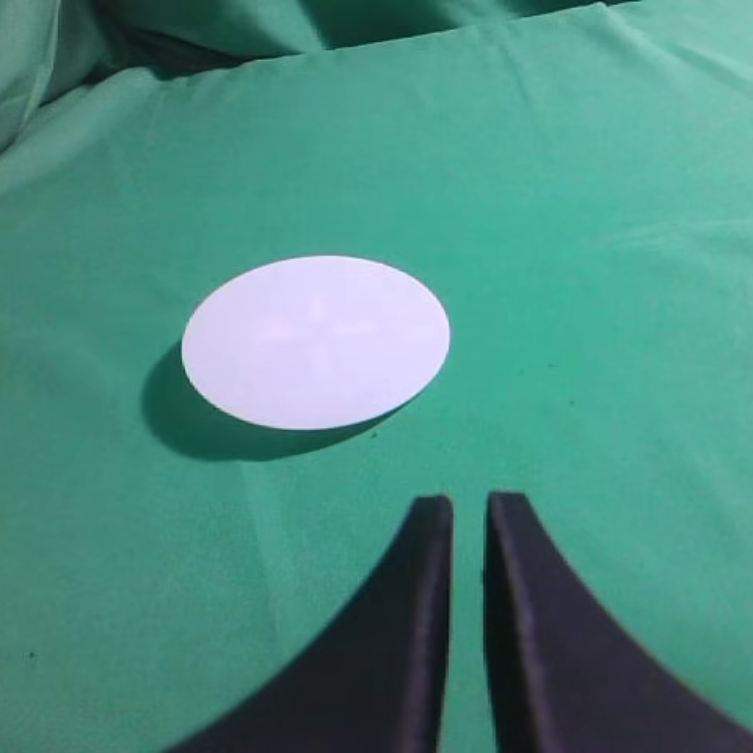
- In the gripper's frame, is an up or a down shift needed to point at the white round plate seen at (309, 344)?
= down
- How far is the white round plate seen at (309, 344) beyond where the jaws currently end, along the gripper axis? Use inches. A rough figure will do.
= 9
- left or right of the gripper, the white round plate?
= left
